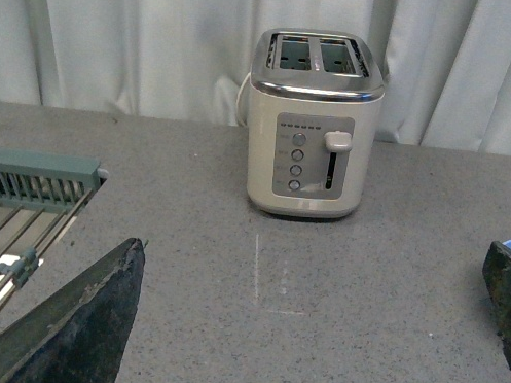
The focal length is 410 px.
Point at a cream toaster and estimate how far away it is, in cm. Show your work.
Position in the image: (317, 83)
Opposite edges: (247, 118), (374, 128)
Size in pixels = √((374 − 247)² + (128 − 118)²) = 127 px
True size ≈ 14.3 cm
Distance from the camera = focal length × true size ÷ size in pixels = 410 × 14.3 ÷ 127 = 46.2 cm
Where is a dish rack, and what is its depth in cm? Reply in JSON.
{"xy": [31, 195], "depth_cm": 63.3}
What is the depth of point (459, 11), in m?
0.603
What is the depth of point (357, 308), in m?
0.420
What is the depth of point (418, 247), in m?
0.503
